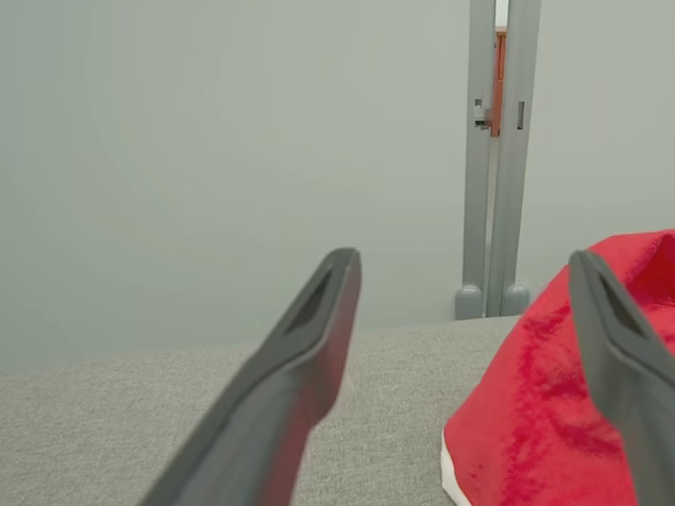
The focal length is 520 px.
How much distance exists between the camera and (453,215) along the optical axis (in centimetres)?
69.6

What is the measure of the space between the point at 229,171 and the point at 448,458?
19.14 inches

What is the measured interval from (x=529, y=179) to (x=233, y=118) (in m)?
0.38

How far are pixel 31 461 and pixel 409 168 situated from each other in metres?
0.49

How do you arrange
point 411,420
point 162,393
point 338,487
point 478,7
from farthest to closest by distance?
point 478,7, point 162,393, point 411,420, point 338,487

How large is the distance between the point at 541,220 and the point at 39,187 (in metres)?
0.63

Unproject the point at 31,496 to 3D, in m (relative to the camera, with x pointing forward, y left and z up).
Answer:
(0.311, 0.161, -0.130)

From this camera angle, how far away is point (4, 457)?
13.59 inches

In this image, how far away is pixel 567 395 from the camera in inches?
9.61

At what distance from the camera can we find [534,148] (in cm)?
64.8

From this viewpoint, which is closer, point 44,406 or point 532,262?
point 44,406

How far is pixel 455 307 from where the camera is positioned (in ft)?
2.48

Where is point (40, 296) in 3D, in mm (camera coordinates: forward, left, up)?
(742, 371, -54)

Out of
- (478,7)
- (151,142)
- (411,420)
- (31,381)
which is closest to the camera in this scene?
(411,420)

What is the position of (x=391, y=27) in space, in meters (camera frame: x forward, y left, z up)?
(0.599, -0.063, 0.265)

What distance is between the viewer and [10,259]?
2.362 ft

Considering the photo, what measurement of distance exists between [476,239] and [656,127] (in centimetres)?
29.2

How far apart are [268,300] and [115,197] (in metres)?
0.23

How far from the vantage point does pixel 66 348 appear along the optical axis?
773mm

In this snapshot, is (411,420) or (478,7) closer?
(411,420)

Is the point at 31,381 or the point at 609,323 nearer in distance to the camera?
the point at 609,323

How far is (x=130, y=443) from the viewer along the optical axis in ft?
1.11

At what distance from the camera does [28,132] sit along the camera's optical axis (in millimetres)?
653
